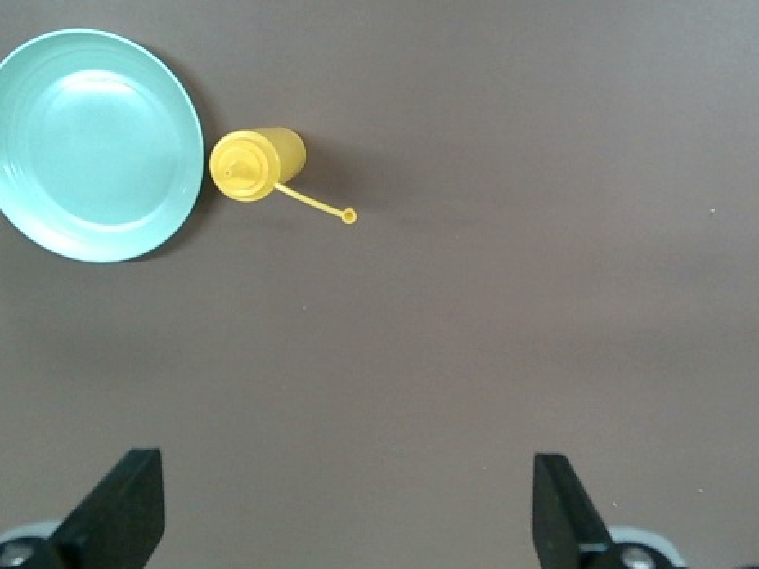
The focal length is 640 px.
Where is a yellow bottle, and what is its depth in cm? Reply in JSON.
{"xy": [254, 161], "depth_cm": 41.1}
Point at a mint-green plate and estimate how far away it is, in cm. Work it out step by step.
Pixel: (90, 156)
Edges: (89, 30), (89, 260)
Span in the image = 260 - 30 = 230 px
Actual span ~ 19.7 cm
Depth = focal length * actual span / span in the image = 640 * 19.7 / 230 = 54.8 cm
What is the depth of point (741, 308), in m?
0.58
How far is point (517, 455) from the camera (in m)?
0.61
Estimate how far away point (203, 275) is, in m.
0.58
